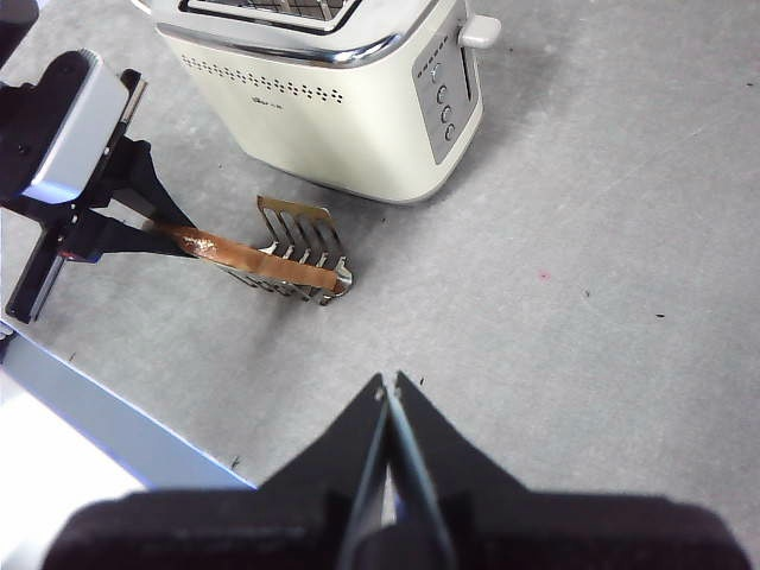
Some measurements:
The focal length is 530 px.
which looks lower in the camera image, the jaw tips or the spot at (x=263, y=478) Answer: the spot at (x=263, y=478)
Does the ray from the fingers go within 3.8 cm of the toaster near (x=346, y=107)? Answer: no
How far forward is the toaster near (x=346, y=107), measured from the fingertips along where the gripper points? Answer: 30.6 cm
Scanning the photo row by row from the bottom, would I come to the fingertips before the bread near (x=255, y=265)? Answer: yes
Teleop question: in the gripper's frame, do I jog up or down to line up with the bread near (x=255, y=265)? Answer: down
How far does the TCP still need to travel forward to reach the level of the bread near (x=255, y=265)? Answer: 24.8 cm
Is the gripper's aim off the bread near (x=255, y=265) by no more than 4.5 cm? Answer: no
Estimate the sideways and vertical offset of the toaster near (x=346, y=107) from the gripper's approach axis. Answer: left by 3.2 cm, up by 5.0 cm
